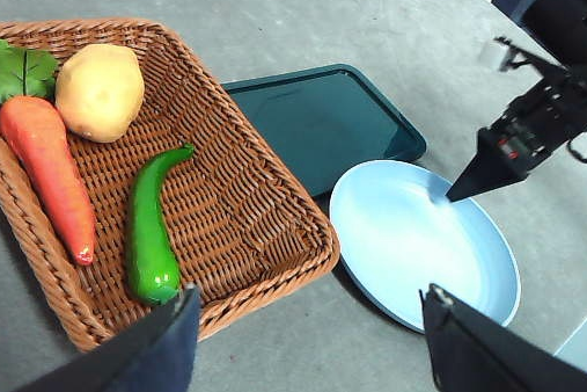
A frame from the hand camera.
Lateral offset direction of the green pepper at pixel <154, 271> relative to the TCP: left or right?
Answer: Left
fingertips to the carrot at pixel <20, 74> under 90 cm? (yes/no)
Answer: Yes
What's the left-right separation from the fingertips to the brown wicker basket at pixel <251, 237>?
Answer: Left 4.9 cm
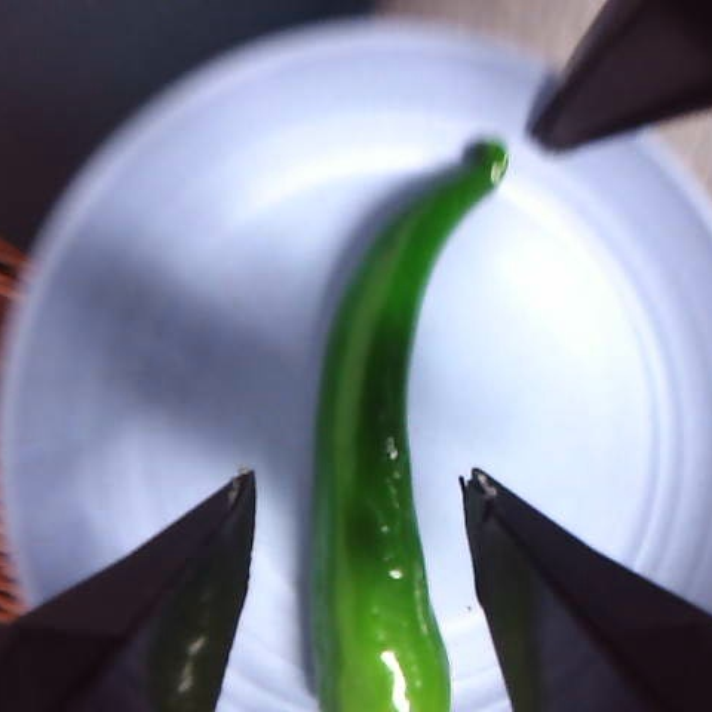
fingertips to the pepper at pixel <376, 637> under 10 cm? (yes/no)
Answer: Yes
